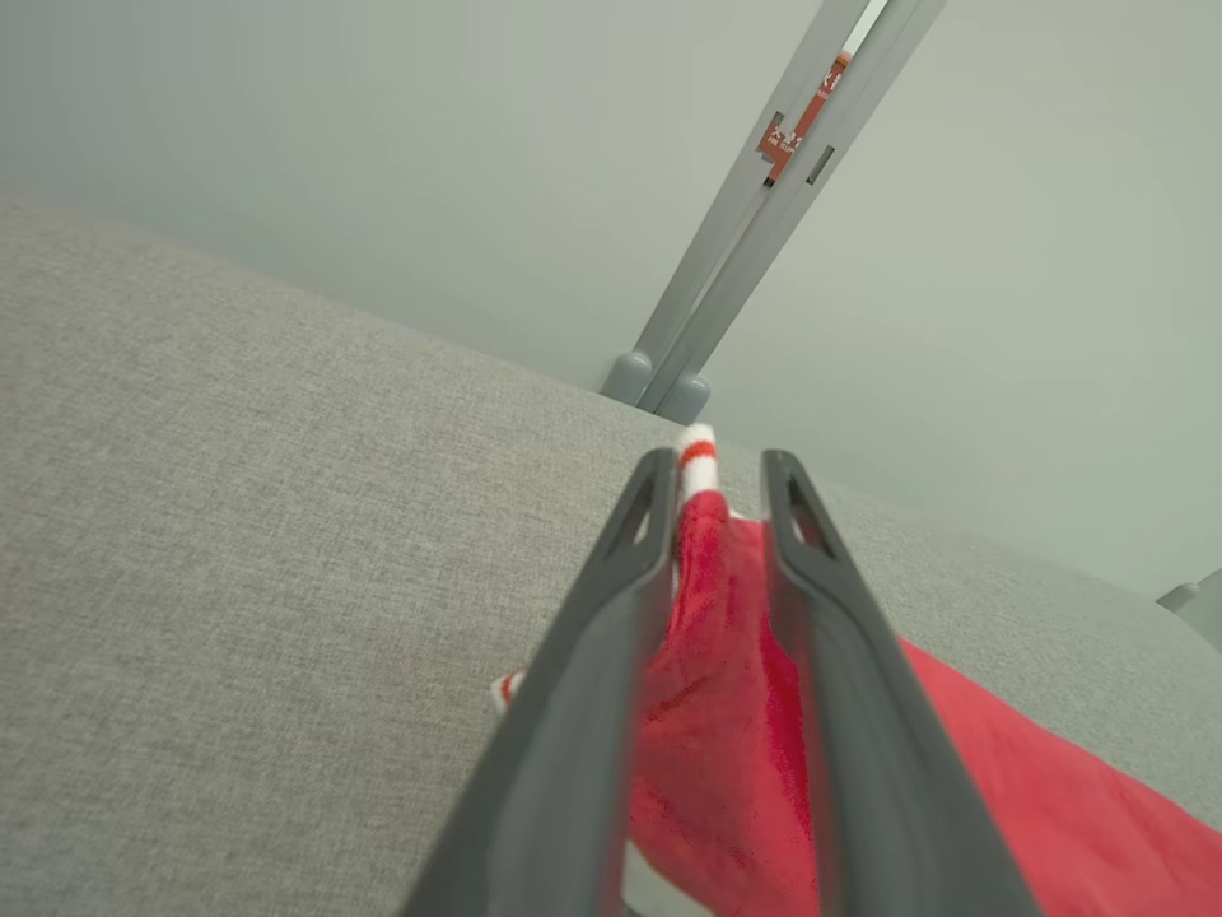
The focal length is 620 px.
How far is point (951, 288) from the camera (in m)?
0.626
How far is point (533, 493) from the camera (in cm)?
26.6
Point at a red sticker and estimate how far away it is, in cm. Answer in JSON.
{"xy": [786, 142], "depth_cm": 52.6}
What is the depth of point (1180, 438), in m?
0.789
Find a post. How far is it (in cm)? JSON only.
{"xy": [719, 274], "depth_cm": 60.3}
